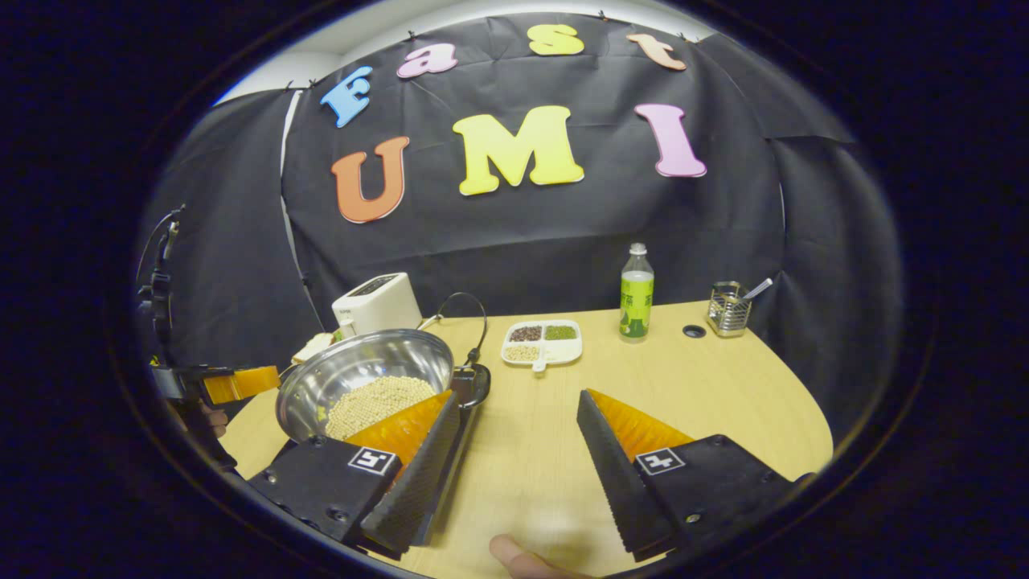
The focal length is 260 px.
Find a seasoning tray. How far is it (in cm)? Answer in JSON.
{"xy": [559, 351], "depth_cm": 47.9}
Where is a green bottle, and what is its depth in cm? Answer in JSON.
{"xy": [637, 272], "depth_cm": 43.1}
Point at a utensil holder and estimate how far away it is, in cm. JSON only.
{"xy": [727, 308], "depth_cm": 40.1}
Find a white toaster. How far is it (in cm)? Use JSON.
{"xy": [376, 306], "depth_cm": 48.1}
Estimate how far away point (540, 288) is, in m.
0.763
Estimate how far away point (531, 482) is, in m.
0.230
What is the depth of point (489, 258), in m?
0.747
